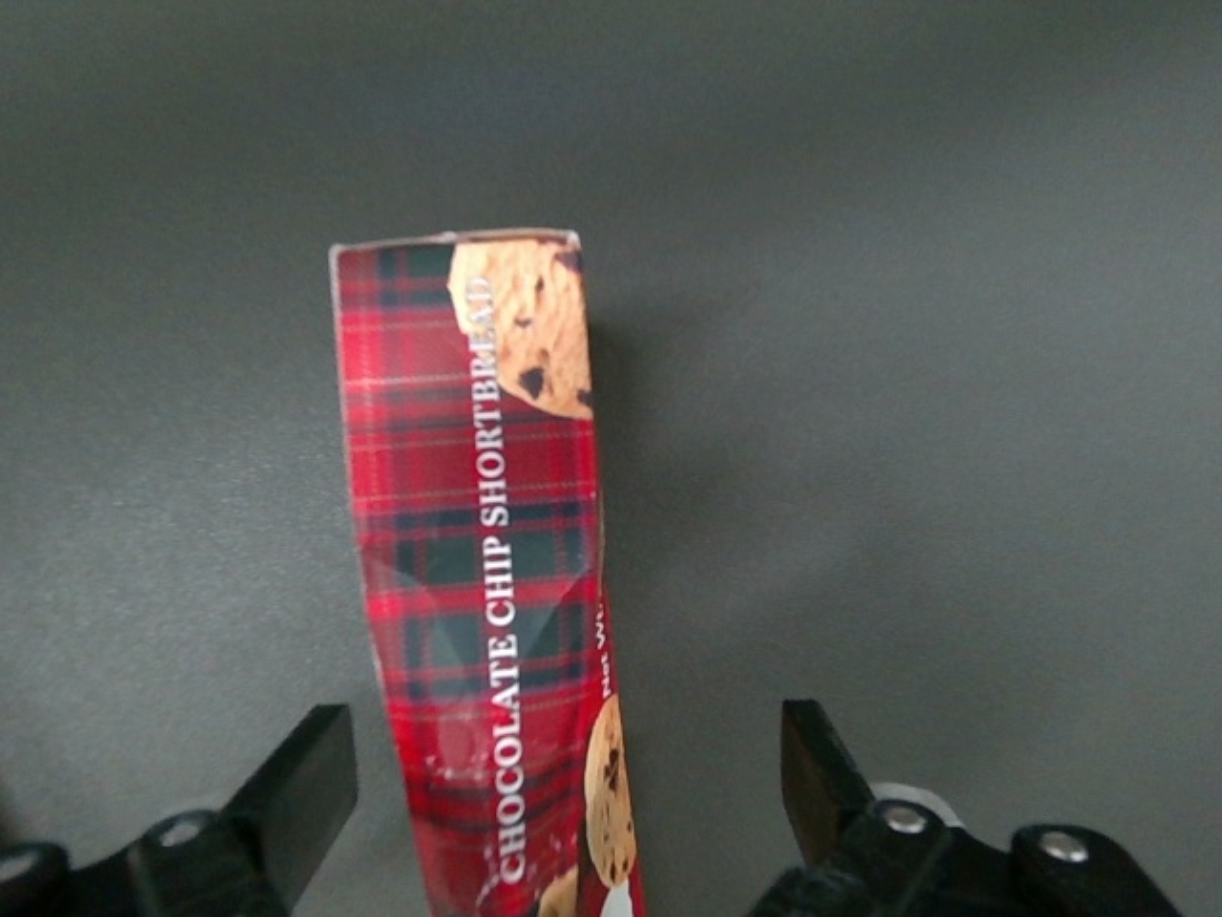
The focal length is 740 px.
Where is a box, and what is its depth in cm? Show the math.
Pixel: (478, 574)
Edge pixels: (363, 592), (603, 569)
Size in pixels = sqrt((603 - 363)^2 + (592 - 569)^2) = 241 px
Actual size ≈ 4.0 cm
Depth = focal length * actual size / size in pixels = 740 * 4.0 / 241 = 12.3 cm
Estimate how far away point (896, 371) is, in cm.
23.0
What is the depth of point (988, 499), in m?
0.233
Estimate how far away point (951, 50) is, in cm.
23.8
